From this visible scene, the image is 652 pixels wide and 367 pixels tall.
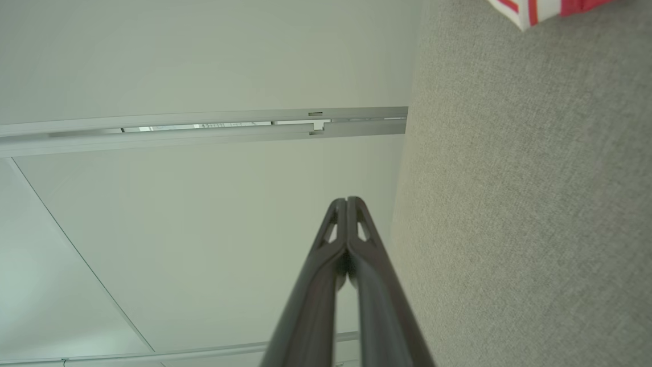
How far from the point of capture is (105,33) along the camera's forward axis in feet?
1.800

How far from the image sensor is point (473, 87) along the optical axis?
0.723ft

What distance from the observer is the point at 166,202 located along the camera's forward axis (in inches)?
29.39

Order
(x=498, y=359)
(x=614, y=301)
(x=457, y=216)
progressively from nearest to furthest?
(x=614, y=301) → (x=498, y=359) → (x=457, y=216)

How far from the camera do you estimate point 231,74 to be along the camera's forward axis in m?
0.605

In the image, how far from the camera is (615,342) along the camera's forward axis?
0.118 meters

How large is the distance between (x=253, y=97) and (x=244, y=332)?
2.884ft

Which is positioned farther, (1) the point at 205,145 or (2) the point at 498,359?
(1) the point at 205,145

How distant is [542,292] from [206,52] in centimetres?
65.6

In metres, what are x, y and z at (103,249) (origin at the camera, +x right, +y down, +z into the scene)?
(-0.643, 0.190, 0.810)

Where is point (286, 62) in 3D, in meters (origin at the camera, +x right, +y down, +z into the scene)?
(-0.085, -0.258, 0.600)

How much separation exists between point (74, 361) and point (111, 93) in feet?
3.701

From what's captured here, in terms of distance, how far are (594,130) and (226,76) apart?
625 mm

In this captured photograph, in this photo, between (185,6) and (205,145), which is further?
(205,145)

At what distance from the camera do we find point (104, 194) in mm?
724

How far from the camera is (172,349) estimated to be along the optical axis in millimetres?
1082

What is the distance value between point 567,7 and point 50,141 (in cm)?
91.8

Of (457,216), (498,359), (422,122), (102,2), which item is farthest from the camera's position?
(102,2)

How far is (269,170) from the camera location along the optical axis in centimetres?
72.1

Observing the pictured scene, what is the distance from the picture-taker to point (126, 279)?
873mm

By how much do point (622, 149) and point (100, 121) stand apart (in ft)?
2.752

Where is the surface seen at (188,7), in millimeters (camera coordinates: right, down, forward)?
(-266, -339, 537)
